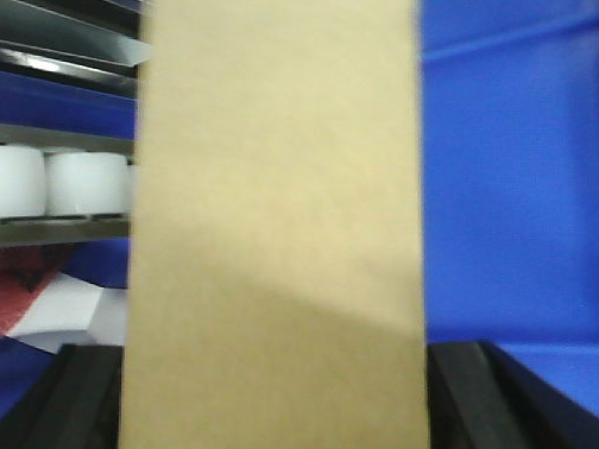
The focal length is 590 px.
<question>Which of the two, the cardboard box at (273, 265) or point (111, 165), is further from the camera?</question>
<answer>That would be point (111, 165).</answer>
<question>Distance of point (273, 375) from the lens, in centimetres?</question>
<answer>Its depth is about 9.2 centimetres.</answer>
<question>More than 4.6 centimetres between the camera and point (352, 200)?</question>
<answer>yes</answer>
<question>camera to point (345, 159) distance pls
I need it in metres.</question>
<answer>The camera is 0.097 metres from point (345, 159).</answer>
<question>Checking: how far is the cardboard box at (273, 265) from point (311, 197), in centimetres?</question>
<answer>1.3 centimetres or so.</answer>
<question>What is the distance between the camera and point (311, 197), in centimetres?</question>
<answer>About 9.6 centimetres.</answer>
